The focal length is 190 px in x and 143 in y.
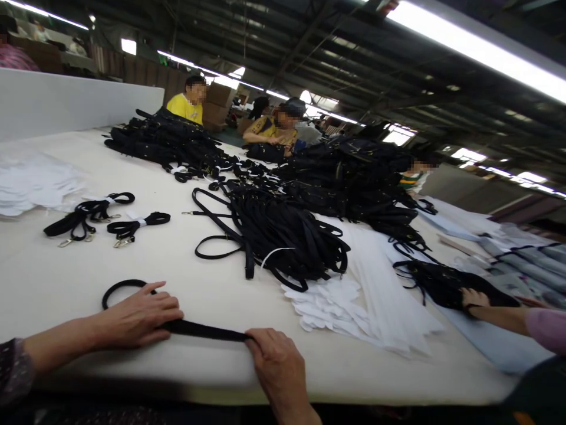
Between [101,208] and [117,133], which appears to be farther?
[117,133]

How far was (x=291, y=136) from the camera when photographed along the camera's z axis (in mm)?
1716

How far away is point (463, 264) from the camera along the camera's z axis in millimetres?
1287

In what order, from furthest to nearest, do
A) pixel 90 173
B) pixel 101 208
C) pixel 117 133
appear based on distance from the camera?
pixel 117 133 → pixel 90 173 → pixel 101 208

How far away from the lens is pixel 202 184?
82.0 centimetres

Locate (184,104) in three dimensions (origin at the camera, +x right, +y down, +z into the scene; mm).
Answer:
(-819, -1211, 1426)

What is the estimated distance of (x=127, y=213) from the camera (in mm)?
481

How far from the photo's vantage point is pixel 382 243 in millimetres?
1031

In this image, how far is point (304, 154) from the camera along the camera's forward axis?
45.84 inches

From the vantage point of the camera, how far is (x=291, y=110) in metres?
1.419

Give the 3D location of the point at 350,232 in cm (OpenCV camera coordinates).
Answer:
(29.3, 12.3, 98.6)

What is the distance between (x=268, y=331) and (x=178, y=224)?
43.1 centimetres

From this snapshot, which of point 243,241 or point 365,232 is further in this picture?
point 365,232

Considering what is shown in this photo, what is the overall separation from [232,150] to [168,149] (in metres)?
0.646

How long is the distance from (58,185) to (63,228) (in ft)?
0.729

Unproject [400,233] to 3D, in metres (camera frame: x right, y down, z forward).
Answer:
(0.586, 0.149, 1.199)

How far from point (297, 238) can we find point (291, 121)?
4.708 ft

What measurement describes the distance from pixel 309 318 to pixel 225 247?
0.995ft

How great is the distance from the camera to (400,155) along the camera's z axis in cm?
110.0

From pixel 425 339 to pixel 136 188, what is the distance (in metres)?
1.033

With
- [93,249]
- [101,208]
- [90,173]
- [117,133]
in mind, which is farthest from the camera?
[117,133]

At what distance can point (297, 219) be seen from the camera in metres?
0.647
